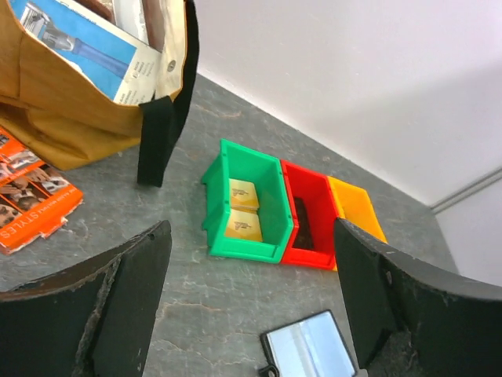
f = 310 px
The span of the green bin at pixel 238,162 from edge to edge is 5 inches.
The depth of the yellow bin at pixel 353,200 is 27 inches.
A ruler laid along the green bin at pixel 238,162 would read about 7 inches.
